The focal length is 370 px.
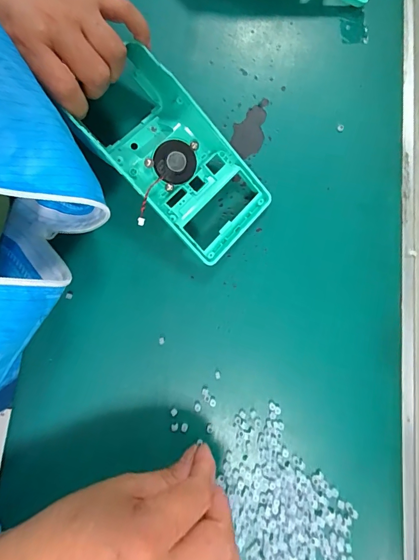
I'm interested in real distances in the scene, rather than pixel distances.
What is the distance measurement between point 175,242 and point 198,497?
0.163m

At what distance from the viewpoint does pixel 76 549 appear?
25.5 cm

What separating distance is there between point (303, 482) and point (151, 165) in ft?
0.864

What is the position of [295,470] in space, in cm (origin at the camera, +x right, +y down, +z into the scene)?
(6.5, 13.0, 32.3)

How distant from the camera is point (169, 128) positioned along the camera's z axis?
28.0 centimetres

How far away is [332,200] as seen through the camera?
1.019ft

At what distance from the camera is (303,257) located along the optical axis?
31.3 cm

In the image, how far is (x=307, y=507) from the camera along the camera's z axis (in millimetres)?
324

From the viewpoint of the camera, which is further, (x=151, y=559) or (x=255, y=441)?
(x=255, y=441)

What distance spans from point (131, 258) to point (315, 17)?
28.0 cm

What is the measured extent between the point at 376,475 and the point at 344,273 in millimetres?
147

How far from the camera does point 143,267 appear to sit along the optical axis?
309mm

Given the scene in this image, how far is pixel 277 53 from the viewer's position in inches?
11.59

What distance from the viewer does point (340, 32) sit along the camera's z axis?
0.293 meters

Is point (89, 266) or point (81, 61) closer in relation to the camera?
point (81, 61)

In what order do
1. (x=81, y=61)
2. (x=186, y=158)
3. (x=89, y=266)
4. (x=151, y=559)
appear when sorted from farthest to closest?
(x=89, y=266)
(x=186, y=158)
(x=151, y=559)
(x=81, y=61)

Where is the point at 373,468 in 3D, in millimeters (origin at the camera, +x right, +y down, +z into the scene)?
(124, 130, 324)

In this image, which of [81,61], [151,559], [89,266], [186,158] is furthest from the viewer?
[89,266]

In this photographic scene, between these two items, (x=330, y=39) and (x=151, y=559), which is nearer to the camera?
(x=151, y=559)

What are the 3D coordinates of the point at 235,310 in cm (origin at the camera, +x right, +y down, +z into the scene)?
(2.2, 1.7, 31.7)

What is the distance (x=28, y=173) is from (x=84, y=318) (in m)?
0.140

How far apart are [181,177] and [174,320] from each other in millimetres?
116

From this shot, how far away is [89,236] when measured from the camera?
301mm
